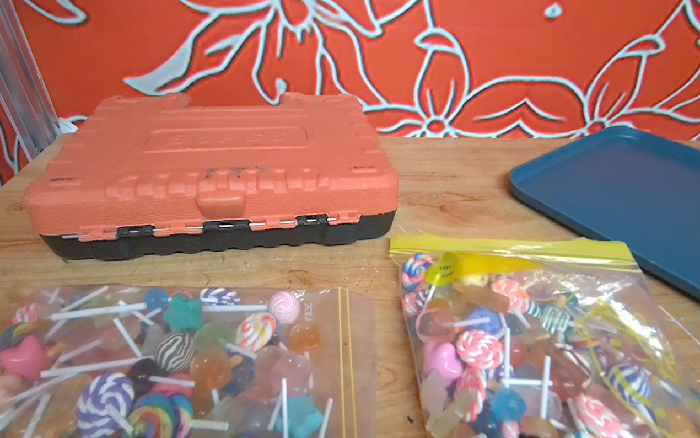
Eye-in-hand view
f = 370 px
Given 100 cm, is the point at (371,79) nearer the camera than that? yes
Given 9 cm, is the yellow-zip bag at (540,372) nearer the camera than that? no
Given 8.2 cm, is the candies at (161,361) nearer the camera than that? no
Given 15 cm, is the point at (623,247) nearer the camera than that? no
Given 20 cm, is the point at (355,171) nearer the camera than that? no
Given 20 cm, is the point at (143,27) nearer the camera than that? no
